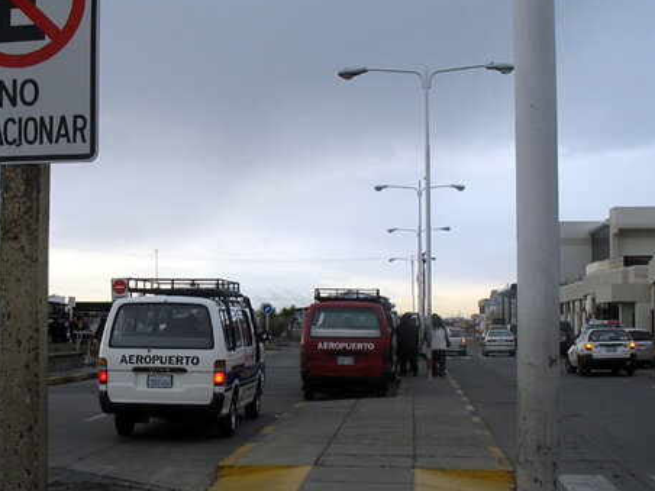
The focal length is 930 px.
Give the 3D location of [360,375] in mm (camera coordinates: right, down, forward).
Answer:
(677, 2732, 19374)

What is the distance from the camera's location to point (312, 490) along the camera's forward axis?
8.71m

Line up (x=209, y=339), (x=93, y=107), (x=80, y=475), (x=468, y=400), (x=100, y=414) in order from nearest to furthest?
1. (x=93, y=107)
2. (x=80, y=475)
3. (x=209, y=339)
4. (x=100, y=414)
5. (x=468, y=400)

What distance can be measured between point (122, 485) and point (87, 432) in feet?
14.5

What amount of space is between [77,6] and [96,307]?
48.3m

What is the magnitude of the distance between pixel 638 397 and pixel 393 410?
336 inches

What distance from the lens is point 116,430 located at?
13.8 m

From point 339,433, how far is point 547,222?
9122 mm

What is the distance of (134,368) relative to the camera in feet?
42.1

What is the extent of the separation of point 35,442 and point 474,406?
54.2 ft

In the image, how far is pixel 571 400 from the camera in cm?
2073

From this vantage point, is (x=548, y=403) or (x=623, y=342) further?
(x=623, y=342)

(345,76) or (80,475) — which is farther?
(345,76)

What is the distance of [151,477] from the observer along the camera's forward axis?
1022 cm

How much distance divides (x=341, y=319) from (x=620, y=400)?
21.1 feet

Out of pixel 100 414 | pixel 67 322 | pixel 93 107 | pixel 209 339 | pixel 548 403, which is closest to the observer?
pixel 93 107

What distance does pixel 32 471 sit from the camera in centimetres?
319

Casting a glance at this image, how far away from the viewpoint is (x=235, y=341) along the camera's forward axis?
13912 mm

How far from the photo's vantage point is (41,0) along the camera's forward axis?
3218mm

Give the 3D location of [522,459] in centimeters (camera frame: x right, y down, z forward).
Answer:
(81, 89, 388)

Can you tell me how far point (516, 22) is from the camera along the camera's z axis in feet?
13.3

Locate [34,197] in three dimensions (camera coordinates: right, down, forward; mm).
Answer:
(-1043, -171, 3239)

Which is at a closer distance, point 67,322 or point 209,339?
point 209,339
